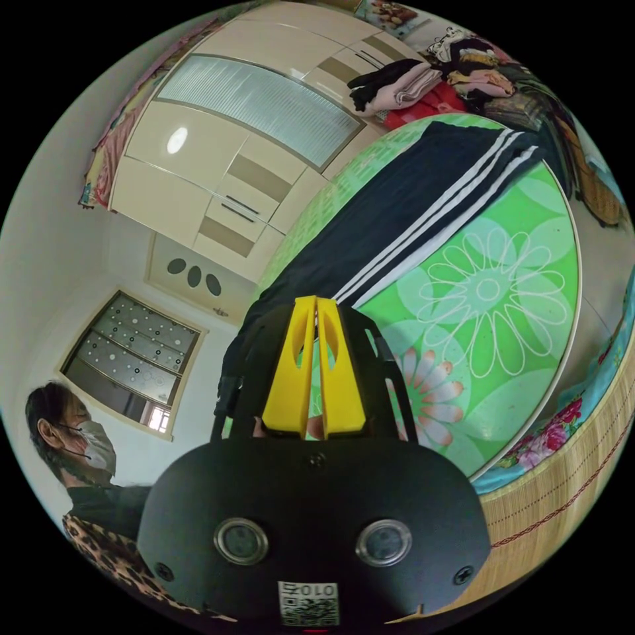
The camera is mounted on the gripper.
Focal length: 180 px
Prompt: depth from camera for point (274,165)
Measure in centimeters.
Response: Around 85.7 centimeters.

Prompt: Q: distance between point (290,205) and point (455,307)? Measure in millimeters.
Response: Around 1238 millimeters.

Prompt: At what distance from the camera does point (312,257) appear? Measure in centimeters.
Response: Around 38.6 centimeters.

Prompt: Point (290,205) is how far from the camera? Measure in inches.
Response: Around 41.2 inches.

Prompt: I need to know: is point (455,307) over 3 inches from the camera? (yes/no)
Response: Yes.

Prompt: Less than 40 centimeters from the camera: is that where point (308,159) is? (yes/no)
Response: No.

